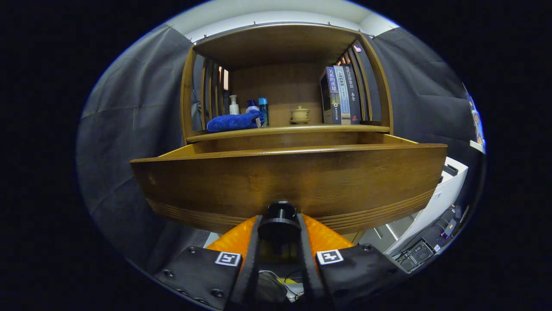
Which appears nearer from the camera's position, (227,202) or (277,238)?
(277,238)

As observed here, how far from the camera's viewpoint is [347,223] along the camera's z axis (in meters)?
0.149

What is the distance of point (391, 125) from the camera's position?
256mm

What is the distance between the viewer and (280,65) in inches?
21.73

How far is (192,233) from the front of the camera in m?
0.783

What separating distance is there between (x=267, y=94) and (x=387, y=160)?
641 mm

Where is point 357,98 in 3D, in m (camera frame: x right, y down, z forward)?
(0.269, -0.249, 0.393)

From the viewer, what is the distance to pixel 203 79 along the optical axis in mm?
385

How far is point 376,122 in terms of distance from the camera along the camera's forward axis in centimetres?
31.4

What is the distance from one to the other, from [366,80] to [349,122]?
18.4cm

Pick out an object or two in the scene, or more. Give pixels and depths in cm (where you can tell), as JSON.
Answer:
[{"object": "dark box", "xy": [420, 251]}, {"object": "white pump bottle", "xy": [233, 105], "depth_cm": 58.6}, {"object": "wooden countertop", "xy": [284, 128], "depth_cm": 32.1}, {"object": "dark round knob", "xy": [279, 218]}, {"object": "small ceramic lidded cup", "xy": [300, 115], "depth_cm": 55.0}, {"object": "blue bottle", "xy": [264, 110], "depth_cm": 57.8}]

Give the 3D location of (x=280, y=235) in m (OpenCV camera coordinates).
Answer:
(0.001, 0.071, 0.103)

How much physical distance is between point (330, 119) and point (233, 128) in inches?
13.18

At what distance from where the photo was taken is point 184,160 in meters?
0.135

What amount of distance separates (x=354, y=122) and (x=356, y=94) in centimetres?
11.8

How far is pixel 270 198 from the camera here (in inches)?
5.69

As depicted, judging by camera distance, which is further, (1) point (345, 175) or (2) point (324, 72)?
(2) point (324, 72)

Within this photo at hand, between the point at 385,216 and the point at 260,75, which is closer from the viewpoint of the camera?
the point at 385,216
